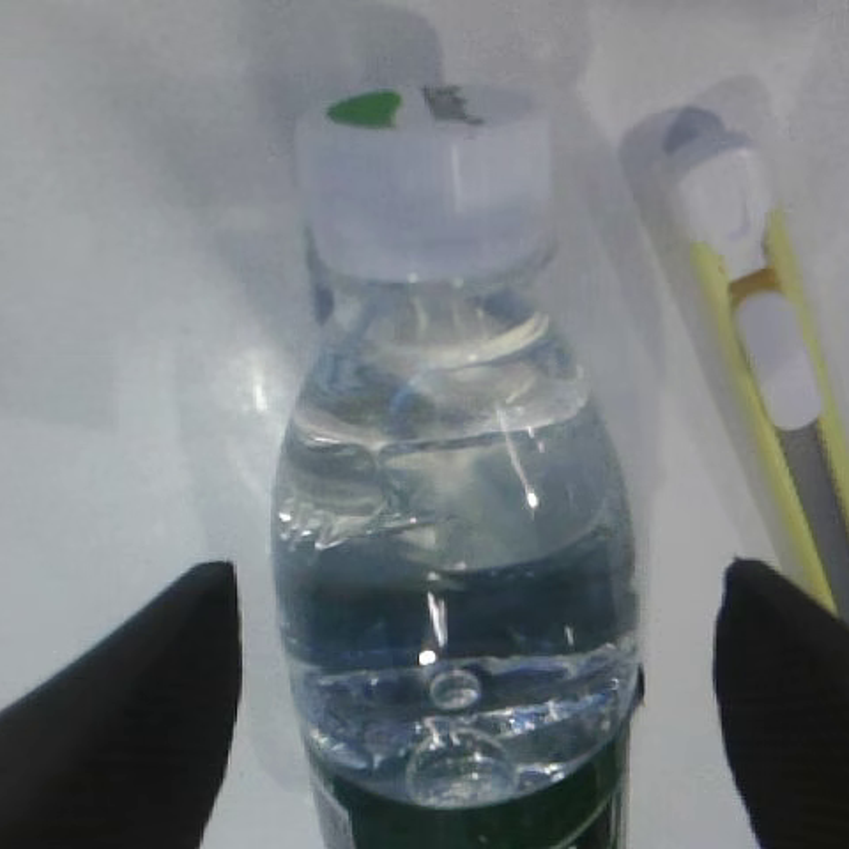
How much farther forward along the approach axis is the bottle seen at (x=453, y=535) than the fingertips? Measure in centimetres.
The along-axis distance from the fingertips to the bottle seen at (x=453, y=535) works out to 1.5 cm.
